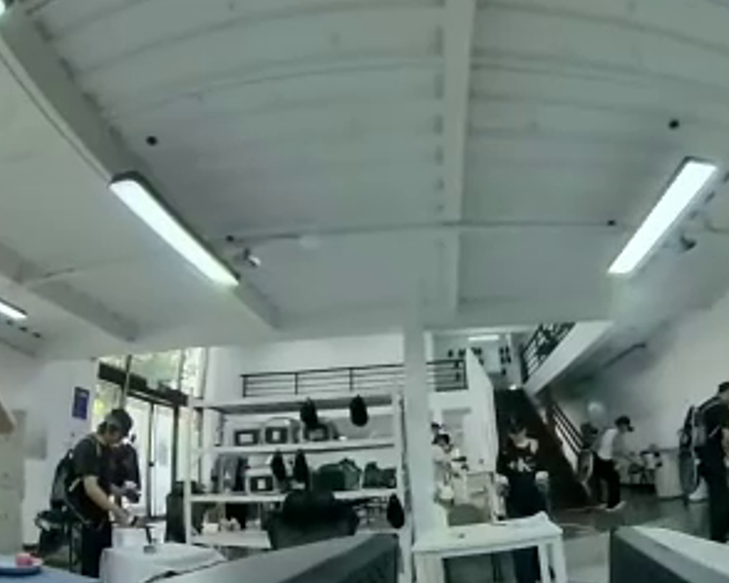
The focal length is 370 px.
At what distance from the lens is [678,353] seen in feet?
12.46

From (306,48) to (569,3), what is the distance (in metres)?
1.19

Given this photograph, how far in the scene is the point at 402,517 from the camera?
9.031 ft

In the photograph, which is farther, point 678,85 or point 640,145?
point 640,145

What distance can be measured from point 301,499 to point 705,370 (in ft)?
15.56

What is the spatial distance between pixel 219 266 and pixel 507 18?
226.0 cm

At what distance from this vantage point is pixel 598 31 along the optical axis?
1.37 m

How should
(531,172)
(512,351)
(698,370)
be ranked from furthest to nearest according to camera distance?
(512,351)
(698,370)
(531,172)

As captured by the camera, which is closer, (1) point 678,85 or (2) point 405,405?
(1) point 678,85

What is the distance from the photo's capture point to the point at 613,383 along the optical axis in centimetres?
494.3

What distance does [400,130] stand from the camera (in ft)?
7.00

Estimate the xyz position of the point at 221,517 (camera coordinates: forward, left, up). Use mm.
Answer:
(3758, 1663, -2281)

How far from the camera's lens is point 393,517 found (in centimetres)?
277.4

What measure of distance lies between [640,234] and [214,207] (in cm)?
294.6

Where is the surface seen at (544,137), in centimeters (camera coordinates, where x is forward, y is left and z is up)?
(201.2, -99.6, 95.8)

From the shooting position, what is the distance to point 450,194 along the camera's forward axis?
2.29 m

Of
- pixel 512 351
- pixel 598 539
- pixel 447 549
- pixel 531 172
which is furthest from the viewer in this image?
pixel 512 351

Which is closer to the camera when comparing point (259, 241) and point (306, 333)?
point (259, 241)

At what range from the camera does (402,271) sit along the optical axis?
3.56 metres

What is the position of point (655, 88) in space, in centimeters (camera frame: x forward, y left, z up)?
(151.9, -143.8, 119.2)

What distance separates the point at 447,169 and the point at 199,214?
183.9 cm

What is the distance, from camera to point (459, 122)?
178.5cm

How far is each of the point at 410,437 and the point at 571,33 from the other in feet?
11.37
